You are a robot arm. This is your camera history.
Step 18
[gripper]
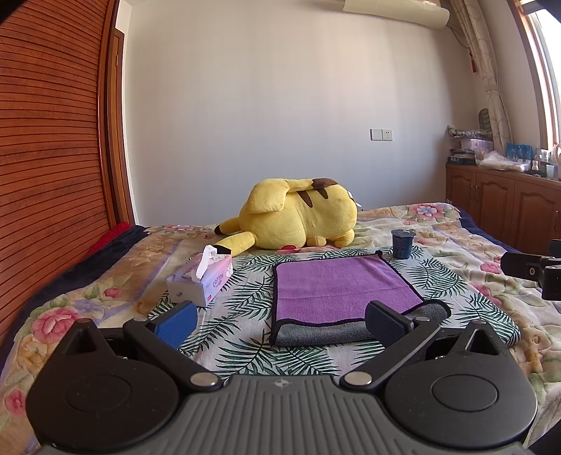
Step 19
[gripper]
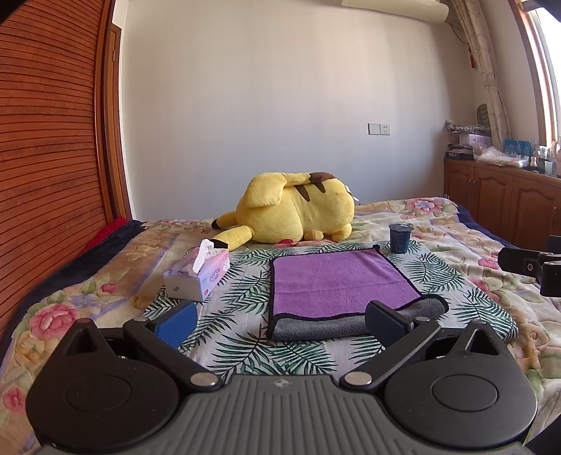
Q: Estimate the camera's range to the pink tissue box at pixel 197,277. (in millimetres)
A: ~446 mm
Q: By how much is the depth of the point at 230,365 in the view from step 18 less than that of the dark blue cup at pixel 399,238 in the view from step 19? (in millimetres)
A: 288 mm
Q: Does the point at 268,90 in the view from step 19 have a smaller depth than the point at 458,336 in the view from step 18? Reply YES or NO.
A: NO
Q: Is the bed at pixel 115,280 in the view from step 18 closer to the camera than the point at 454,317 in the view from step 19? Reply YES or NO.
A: NO
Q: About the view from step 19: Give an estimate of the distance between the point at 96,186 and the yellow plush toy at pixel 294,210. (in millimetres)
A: ~697 mm
